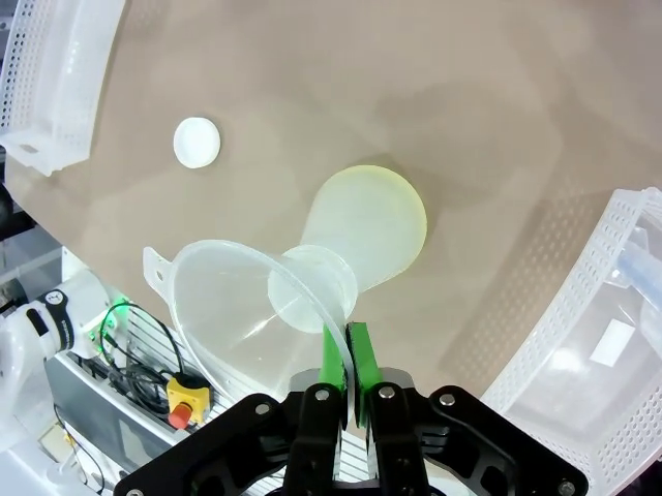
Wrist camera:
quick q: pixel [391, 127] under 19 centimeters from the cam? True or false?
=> False.
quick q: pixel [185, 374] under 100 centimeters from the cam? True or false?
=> True.
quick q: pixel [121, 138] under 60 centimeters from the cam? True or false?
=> True.
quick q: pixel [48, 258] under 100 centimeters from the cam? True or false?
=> False.
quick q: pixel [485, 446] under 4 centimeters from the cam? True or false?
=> False.
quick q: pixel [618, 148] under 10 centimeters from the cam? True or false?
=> False.
